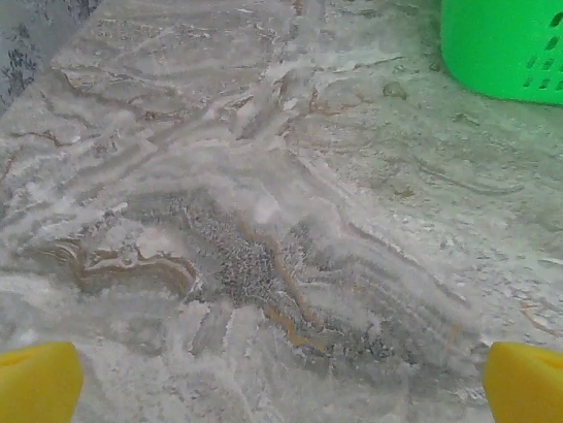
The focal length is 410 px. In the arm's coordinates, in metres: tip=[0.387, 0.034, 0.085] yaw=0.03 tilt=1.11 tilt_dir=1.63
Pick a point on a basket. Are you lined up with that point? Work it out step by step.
Basket: at (521, 25)
Where the gripper would land if lowered vertically: (291, 421)
Error right in the picture ≈ 0.112 m
Error up in the picture ≈ 0.155 m
Picture right, in the arm's axes = (cos(yaw), sin(yaw)) = (cos(0.03), sin(0.03)) = (1.000, 0.030)
Picture up, in the arm's axes = (-sin(yaw), cos(yaw)) = (-0.030, 1.000)
Move = error right * picture right + error up * picture up = 0.112 * (1.000, 0.030) + 0.155 * (-0.030, 1.000) = (0.107, 0.158) m
Target = tip + move = (0.387, 0.034) + (0.107, 0.158) = (0.494, 0.192) m
Length of the move = sqrt(0.107^2 + 0.158^2) = 0.191 m
Lined up (within 0.02 m)? 0.191 >= 0.02, so no
